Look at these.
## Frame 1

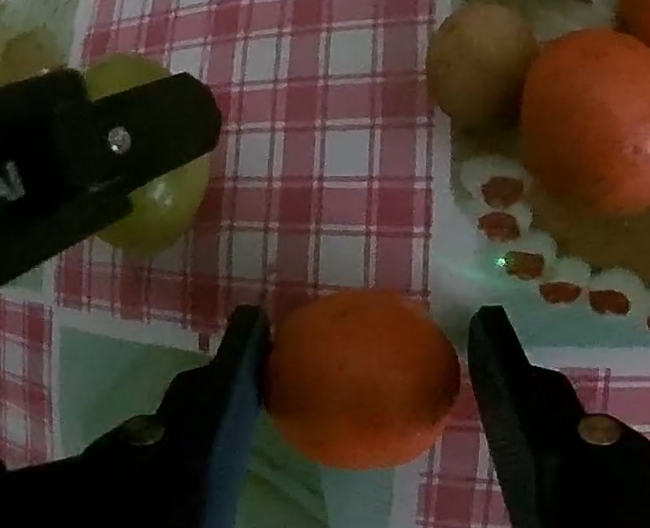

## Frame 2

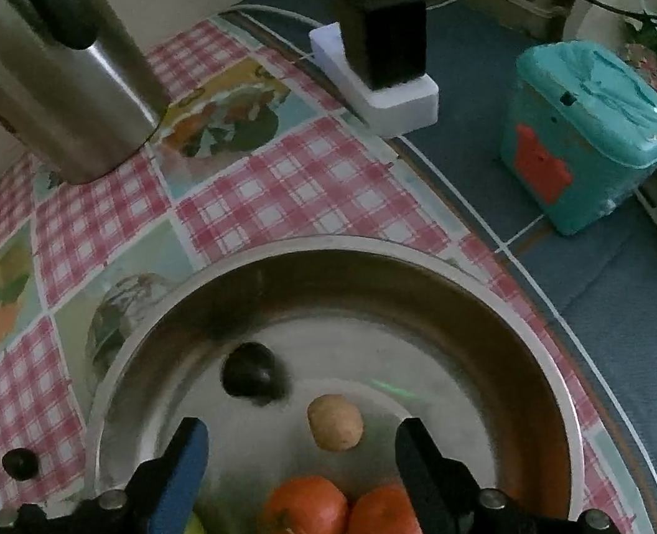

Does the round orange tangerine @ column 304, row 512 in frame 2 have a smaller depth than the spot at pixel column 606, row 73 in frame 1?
no

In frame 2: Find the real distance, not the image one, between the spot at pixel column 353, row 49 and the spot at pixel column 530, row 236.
approximately 0.148 m

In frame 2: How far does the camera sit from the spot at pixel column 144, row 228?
approximately 0.234 m

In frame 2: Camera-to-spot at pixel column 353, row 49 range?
approximately 0.204 m

